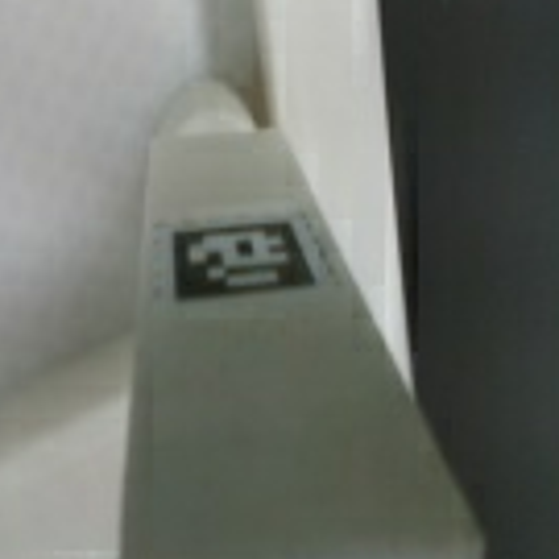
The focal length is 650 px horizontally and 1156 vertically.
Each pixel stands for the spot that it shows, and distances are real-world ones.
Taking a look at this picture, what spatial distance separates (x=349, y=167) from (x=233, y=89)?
0.121 feet

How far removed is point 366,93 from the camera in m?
0.165

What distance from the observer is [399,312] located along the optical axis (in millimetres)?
179

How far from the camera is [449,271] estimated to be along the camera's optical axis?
0.211 meters

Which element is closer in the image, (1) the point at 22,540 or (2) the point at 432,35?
(1) the point at 22,540

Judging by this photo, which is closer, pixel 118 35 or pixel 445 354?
pixel 118 35

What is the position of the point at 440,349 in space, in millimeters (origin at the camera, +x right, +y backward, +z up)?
(52, -216, -13)

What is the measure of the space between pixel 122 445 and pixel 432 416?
104mm

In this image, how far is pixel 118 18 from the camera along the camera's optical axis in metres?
0.175

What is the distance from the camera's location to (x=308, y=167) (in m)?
0.166

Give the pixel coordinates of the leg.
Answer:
[275, 445]

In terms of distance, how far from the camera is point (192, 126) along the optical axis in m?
0.172

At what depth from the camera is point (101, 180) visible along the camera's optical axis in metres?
0.182

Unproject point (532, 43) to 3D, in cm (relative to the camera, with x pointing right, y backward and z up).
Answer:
(7.5, -20.3, 4.0)

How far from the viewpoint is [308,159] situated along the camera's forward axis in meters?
0.166

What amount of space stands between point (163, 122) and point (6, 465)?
6.7 cm

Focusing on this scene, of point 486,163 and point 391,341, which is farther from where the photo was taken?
point 486,163

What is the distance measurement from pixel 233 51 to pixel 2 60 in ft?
0.207
